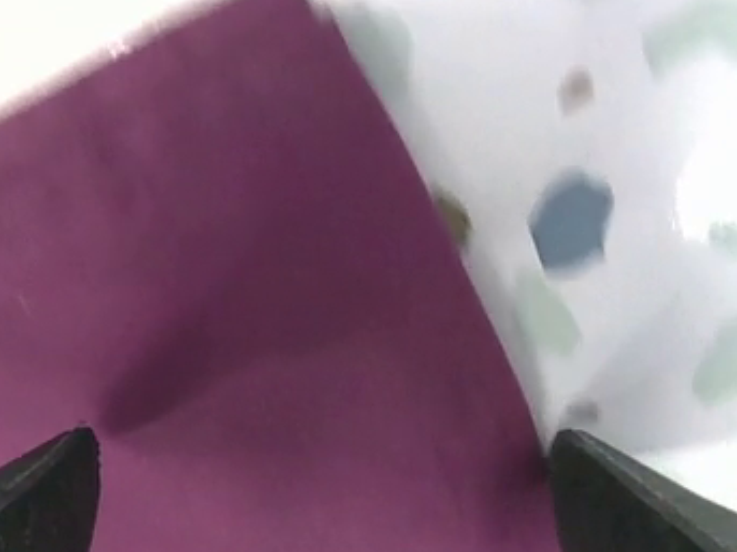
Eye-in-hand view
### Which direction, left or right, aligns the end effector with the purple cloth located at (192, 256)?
Left

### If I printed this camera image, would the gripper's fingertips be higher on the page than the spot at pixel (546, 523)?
Yes

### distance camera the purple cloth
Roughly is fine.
6 inches

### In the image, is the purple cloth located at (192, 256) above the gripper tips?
Yes

